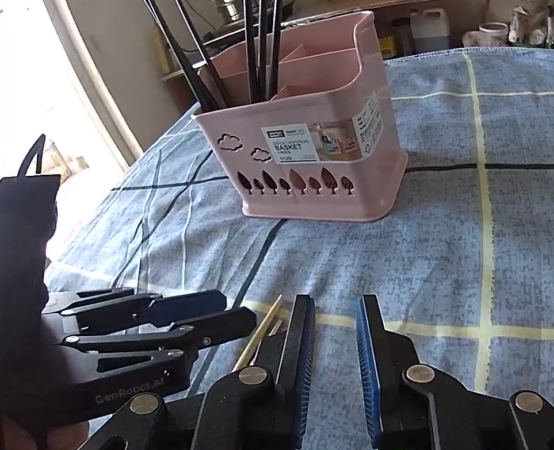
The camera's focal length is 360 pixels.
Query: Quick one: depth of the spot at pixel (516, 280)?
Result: 6.7 inches
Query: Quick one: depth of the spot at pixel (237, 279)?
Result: 10.7 inches
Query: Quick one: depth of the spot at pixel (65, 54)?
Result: 44.2 inches
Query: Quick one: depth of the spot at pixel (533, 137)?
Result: 9.7 inches
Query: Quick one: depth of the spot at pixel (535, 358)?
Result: 5.3 inches
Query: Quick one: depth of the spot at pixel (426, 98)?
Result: 14.6 inches
